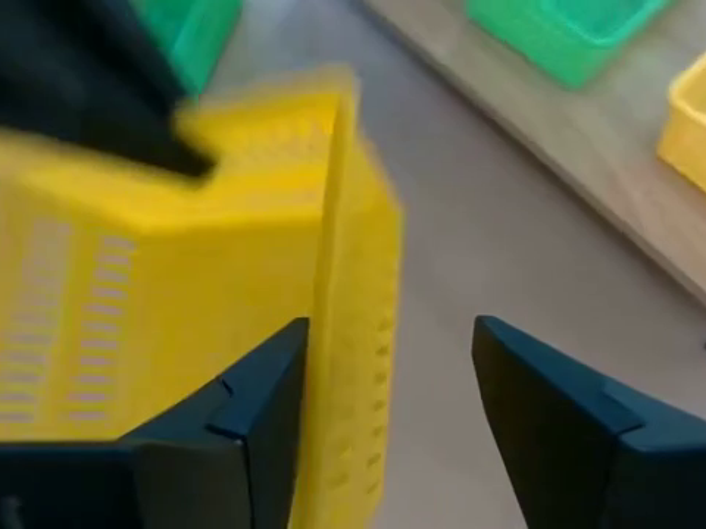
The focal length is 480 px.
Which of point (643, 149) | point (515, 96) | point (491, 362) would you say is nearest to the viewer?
point (491, 362)

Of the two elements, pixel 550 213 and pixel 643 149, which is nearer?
pixel 643 149

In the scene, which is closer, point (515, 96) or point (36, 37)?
point (36, 37)

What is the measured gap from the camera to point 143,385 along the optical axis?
0.559ft

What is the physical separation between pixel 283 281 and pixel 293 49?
28.8 cm

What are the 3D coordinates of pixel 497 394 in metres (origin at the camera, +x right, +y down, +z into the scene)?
(0.029, 0.026, 0.093)

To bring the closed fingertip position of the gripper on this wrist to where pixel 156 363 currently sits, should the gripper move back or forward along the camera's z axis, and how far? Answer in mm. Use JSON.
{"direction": "forward", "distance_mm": 61}

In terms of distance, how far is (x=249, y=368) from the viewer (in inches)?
3.06

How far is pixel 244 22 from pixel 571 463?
424 mm

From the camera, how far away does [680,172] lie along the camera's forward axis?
0.251m

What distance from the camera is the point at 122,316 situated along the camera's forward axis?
0.582 ft

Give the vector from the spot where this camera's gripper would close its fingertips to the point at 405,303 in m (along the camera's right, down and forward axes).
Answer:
(0.021, 0.006, 0.196)

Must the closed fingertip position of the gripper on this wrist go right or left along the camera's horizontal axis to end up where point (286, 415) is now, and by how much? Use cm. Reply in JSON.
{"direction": "left", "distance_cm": 2.4}

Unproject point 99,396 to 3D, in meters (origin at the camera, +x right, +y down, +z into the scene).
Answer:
(-0.091, 0.047, 0.172)

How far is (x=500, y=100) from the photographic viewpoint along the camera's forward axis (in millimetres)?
290

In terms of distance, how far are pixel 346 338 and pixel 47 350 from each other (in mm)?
120

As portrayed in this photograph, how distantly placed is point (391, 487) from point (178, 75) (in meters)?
0.242

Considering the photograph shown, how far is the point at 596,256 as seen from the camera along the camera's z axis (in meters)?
0.291

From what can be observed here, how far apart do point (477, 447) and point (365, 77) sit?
27.0 centimetres

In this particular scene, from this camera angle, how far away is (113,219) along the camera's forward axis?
177mm

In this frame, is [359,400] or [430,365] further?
[430,365]

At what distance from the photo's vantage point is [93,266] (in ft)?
0.570

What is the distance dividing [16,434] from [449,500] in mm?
213

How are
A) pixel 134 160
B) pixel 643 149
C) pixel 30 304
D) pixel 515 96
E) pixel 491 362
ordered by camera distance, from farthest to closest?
1. pixel 515 96
2. pixel 643 149
3. pixel 30 304
4. pixel 134 160
5. pixel 491 362

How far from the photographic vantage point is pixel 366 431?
11.8cm

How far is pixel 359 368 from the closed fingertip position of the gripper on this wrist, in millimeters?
13

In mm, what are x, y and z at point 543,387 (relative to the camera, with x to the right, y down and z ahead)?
(31, 20, 76)
